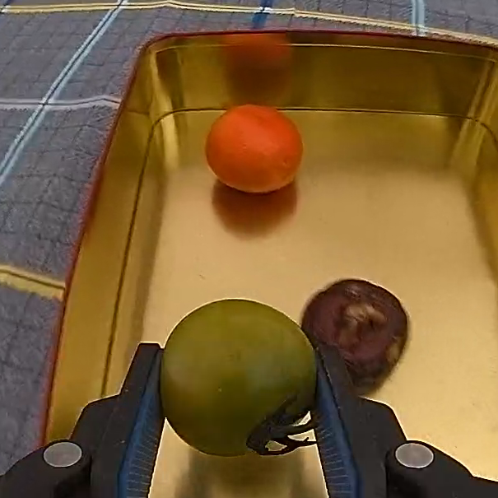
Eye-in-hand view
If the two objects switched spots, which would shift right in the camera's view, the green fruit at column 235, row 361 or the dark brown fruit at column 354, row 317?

the green fruit

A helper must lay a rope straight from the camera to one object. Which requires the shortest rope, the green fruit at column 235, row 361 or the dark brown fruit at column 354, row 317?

the green fruit

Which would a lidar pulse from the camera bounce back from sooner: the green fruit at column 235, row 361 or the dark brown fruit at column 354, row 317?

the green fruit

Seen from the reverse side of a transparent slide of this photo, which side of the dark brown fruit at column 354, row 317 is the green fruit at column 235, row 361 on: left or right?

right

